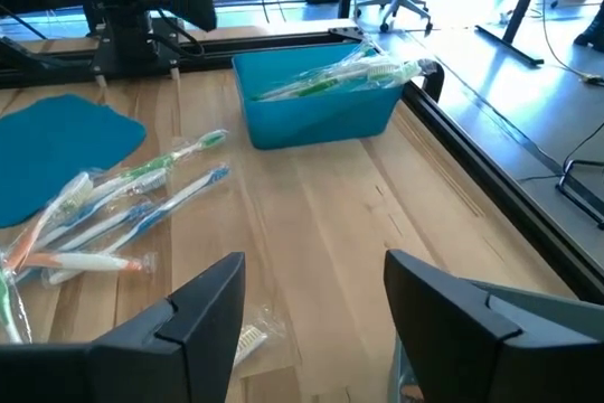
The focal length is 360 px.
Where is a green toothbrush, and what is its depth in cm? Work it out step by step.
Location: (214, 139)
Endpoints: (90, 195), (227, 132)
Span in pixels = sqrt((227 - 90)^2 + (195 - 132)^2) = 151 px
True span: about 16.6 cm
Distance = focal length * true span / span in pixels = 360 * 16.6 / 151 = 39.6 cm
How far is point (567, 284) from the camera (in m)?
0.299
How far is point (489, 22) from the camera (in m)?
3.060
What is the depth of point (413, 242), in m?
0.331
